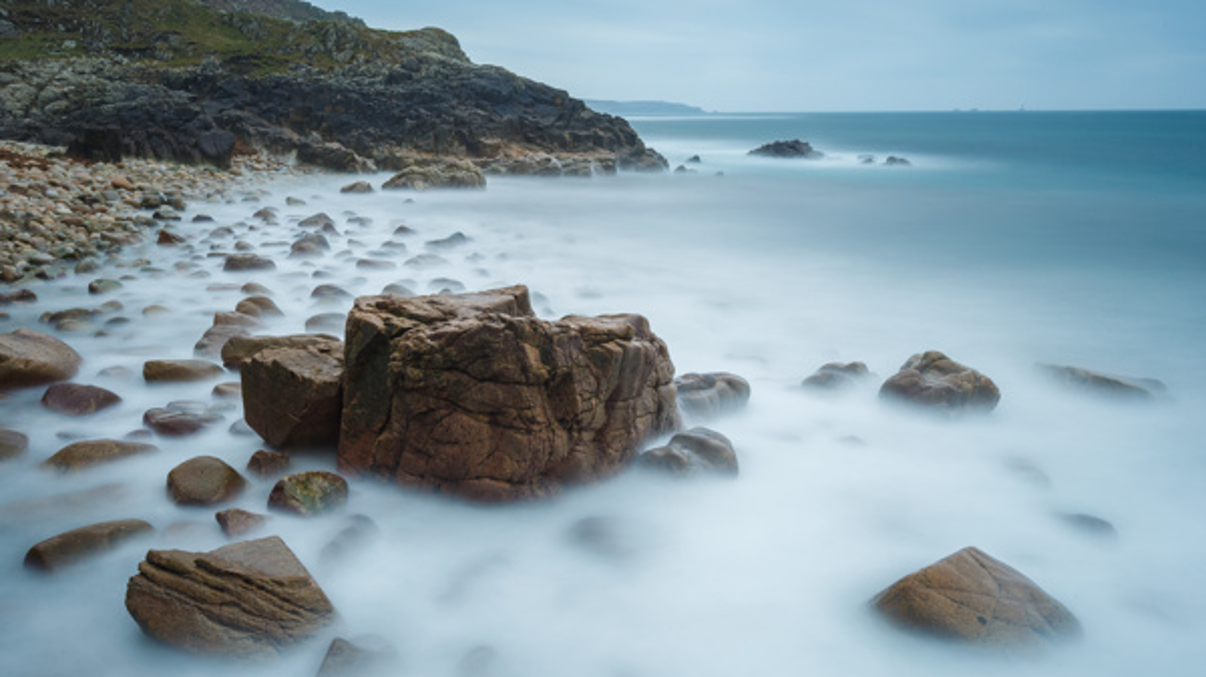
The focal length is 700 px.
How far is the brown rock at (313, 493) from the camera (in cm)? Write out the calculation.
Endpoints: (269, 493), (349, 493)
True size: about 39.0 cm
Size in pixels = 349 - 269 = 80 px
Depth = focal length * true size / size in pixels = 700 * 39.0 / 80 = 341.2 cm
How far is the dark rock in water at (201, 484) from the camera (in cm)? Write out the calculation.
Endpoints: (166, 481), (246, 481)
True size: about 39.1 cm
Size in pixels = 246 - 166 = 80 px
Depth = focal length * true size / size in pixels = 700 * 39.1 / 80 = 342.1 cm
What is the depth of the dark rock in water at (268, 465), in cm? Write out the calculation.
Endpoints: (248, 461), (289, 467)
True size: about 21.7 cm
Size in pixels = sqrt((289 - 248)^2 + (467 - 461)^2) = 41 px
Depth = focal length * true size / size in pixels = 700 * 21.7 / 41 = 370.5 cm
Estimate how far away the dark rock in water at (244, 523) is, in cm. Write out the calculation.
Endpoints: (218, 527), (265, 515)
True size: about 21.8 cm
Size in pixels = sqrt((265 - 218)^2 + (527 - 515)^2) = 49 px
Depth = focal length * true size / size in pixels = 700 * 21.8 / 49 = 311.4 cm
